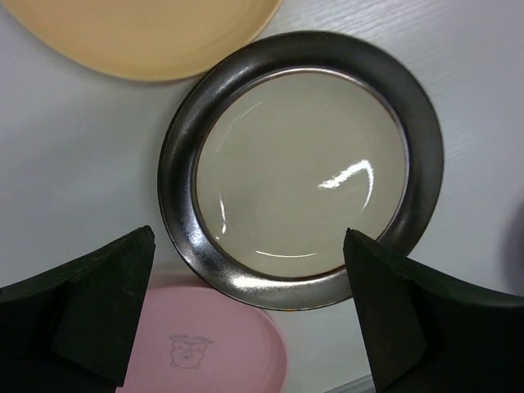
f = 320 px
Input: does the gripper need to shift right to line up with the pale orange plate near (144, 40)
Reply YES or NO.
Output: NO
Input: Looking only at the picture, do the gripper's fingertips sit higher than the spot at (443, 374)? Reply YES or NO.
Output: YES
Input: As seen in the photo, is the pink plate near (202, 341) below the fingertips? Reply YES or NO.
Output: YES
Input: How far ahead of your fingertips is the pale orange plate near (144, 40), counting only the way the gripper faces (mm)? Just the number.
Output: 146
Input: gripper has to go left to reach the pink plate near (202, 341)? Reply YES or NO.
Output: YES
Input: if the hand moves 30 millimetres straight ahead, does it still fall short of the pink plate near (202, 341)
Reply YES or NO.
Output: NO
